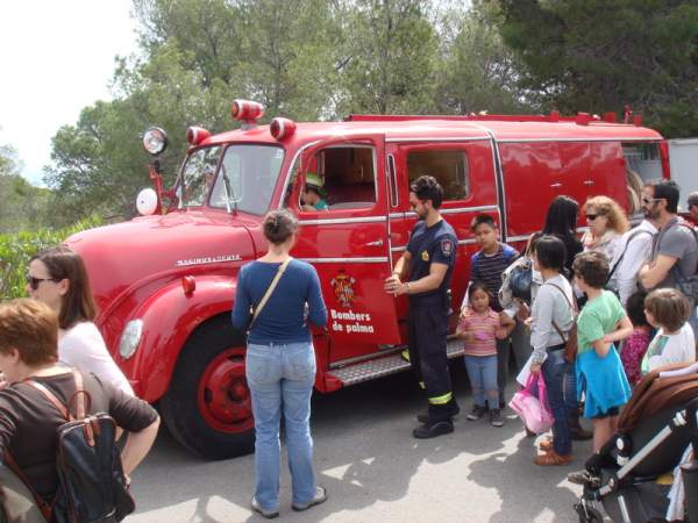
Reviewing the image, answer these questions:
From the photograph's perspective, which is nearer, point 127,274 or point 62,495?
point 62,495

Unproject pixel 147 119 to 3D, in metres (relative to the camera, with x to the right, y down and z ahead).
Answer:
(-5.28, -3.73, 18.91)

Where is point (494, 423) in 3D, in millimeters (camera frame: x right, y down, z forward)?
(1155, 1284, 5715)

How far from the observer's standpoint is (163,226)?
5.56 m

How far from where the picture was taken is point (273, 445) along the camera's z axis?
4.26 m

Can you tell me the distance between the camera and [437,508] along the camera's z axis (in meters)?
4.38

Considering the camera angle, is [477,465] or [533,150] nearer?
[477,465]

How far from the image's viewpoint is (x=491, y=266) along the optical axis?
19.0 feet

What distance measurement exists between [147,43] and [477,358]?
830 inches

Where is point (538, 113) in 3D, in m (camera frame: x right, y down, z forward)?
(4.93, -3.87, 18.86)

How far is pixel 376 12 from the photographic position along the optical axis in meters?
14.6

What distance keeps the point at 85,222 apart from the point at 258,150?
554 cm

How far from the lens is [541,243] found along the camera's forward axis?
465 cm

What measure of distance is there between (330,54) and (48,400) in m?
13.8

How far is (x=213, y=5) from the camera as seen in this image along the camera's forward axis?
21.8 m

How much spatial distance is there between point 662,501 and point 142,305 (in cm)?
344

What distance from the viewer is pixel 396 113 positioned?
49.4 ft

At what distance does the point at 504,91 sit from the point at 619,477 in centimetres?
1641

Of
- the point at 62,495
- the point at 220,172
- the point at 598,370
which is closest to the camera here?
the point at 62,495

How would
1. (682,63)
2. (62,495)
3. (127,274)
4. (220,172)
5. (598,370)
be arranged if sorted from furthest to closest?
(682,63), (220,172), (127,274), (598,370), (62,495)

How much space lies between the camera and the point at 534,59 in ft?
57.4

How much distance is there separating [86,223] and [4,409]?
8.56m
